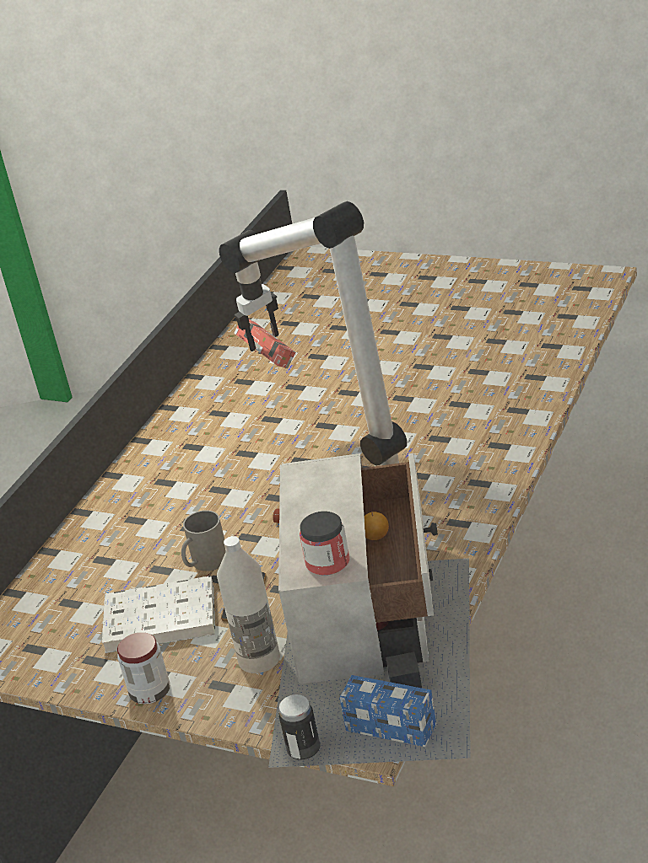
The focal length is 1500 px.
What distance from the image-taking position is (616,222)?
5393 millimetres

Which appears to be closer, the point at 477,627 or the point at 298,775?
the point at 298,775

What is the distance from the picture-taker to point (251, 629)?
9.787 ft

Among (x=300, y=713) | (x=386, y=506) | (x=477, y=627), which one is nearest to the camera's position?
(x=300, y=713)

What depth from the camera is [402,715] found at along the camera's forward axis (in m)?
2.786

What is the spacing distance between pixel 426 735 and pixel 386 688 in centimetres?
11.4

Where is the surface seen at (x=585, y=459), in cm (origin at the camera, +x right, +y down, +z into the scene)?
(83.2, 9.0, 476.4)

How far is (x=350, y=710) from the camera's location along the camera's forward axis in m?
2.837

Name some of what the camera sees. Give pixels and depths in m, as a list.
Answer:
- mug (203, 540): 3.299 m
- box (268, 345): 3.459 m

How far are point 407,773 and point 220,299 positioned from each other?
139.3 centimetres

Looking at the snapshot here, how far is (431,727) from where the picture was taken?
283.4 centimetres

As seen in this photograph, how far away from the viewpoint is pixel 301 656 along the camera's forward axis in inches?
116.64

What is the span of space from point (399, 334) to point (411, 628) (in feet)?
4.258

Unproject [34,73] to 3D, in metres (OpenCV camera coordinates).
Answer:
(-0.945, -1.168, 4.890)

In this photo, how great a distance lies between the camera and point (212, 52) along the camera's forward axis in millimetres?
4908

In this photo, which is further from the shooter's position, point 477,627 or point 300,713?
point 477,627

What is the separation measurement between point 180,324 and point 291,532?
1.148 metres

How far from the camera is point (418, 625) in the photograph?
115.63 inches
